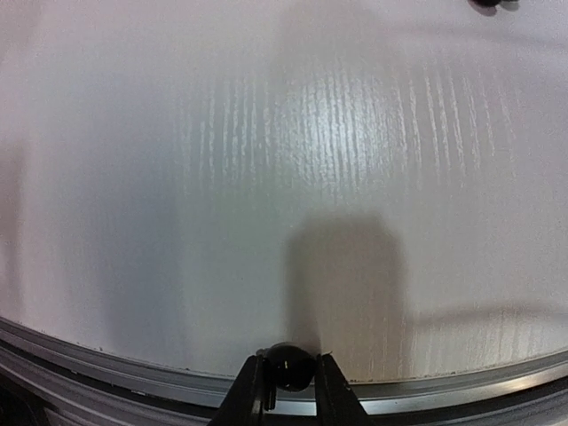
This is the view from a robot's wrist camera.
Depth-wise, of point column 422, row 359 and point column 62, row 380, the nearer is point column 422, row 359.
The camera sees the glossy black earbud at pixel column 288, row 366 at a depth of 3.4 inches.
In this image, the depth of point column 153, row 119 is roughly 4.1 inches.
